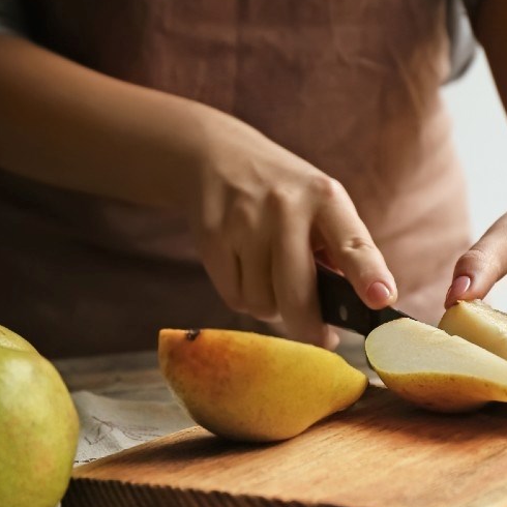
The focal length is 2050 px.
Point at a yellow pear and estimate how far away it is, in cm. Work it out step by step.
Pixel: (254, 381)
Endpoints: (159, 368), (358, 395)
Apparent size = √((358 - 159)² + (395 - 368)²) = 201 px
Physical size ≈ 8.4 cm
Depth = focal length · physical size / apparent size = 2050 · 8.4 / 201 = 85.7 cm
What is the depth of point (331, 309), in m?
1.042
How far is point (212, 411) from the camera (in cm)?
85.7
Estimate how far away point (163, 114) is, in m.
1.126
